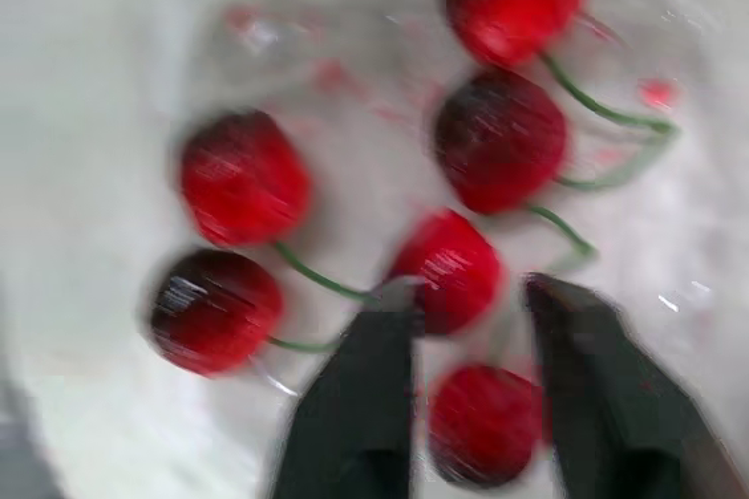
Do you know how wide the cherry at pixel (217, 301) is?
28 mm
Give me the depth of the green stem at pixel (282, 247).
131 mm
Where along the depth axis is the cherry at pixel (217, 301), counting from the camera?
123 mm
